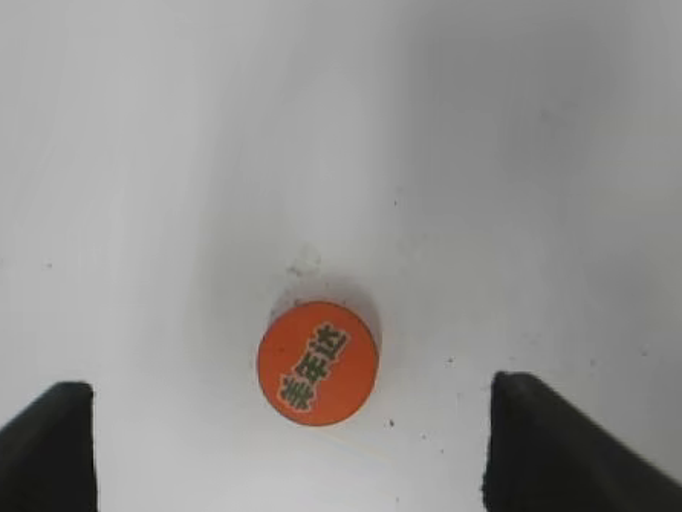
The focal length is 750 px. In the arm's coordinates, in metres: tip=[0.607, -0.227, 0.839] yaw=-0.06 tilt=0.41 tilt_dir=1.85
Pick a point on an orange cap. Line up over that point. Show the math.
Orange cap: at (318, 353)
Spot straight below the gripper: (317, 386)
Gap right in the picture ≈ 0.000 m
Gap up in the picture ≈ 0.007 m
Picture right, in the arm's axes = (cos(yaw), sin(yaw)) = (cos(-0.06), sin(-0.06)) = (0.998, -0.060)
Picture up, in the arm's axes = (-sin(yaw), cos(yaw)) = (0.060, 0.998)
Move = gap right × picture right + gap up × picture up = 0.000 × (0.998, -0.060) + 0.007 × (0.060, 0.998) = (0.000, 0.007) m
Target = tip + move = (0.607, -0.227) + (0.000, 0.007) = (0.607, -0.220) m
Length of the move = √(0.000² + 0.007²) = 0.007 m
Lined up already (within 0.02 m)? 0.007 < 0.02, so yes
